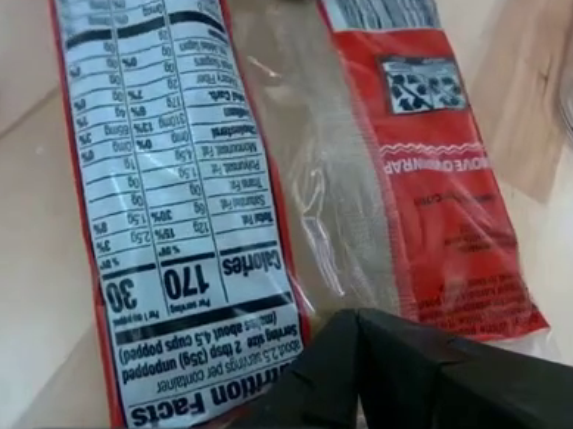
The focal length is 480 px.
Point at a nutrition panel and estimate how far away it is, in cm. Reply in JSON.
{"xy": [218, 382], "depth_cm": 10.7}
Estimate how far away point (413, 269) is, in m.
0.129
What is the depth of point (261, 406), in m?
0.064
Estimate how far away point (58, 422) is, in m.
0.108
